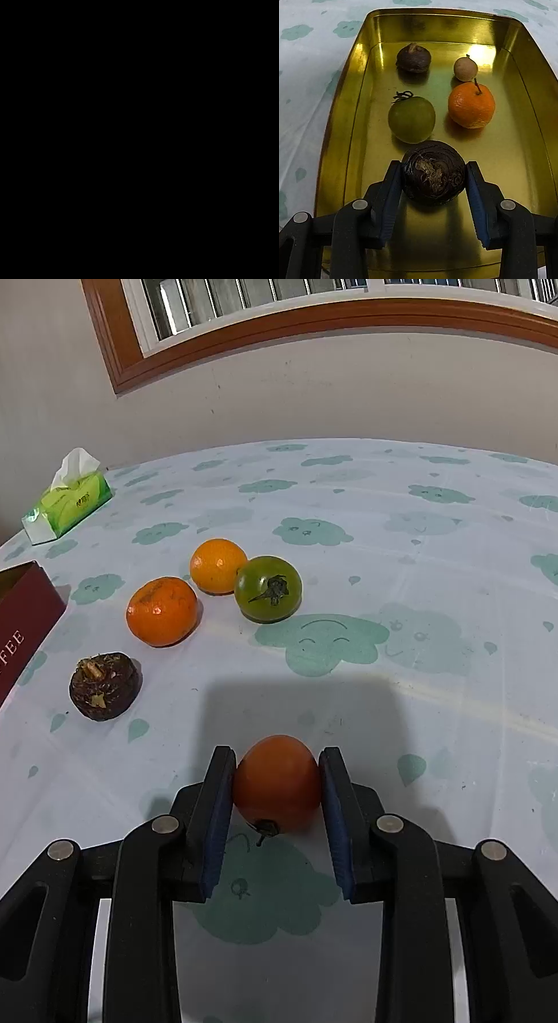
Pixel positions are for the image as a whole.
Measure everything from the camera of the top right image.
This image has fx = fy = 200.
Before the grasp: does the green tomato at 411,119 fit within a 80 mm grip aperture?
yes
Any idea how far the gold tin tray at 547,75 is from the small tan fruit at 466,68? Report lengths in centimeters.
In the real scene, the gold tin tray at 547,75 and the small tan fruit at 466,68 are separated by 8.0 cm, point to point.
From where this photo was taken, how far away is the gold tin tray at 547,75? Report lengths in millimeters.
From the lens, the gold tin tray at 547,75 is about 163 mm away.
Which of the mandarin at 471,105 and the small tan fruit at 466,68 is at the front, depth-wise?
Between the small tan fruit at 466,68 and the mandarin at 471,105, the nearer to the camera turns out to be the mandarin.
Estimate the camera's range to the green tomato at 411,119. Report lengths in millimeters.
Measured from the camera, the green tomato at 411,119 is 143 mm away.
